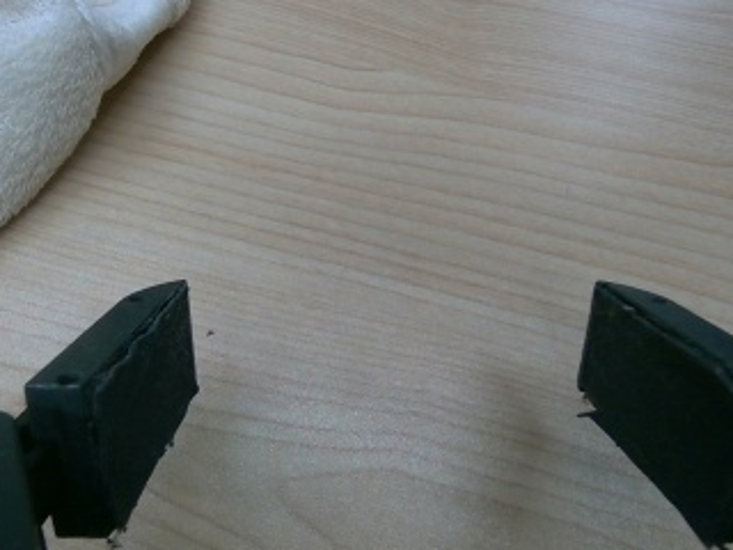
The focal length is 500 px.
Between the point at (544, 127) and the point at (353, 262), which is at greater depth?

the point at (544, 127)

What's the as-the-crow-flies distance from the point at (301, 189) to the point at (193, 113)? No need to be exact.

0.04 m

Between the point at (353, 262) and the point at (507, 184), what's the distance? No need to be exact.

0.05 m

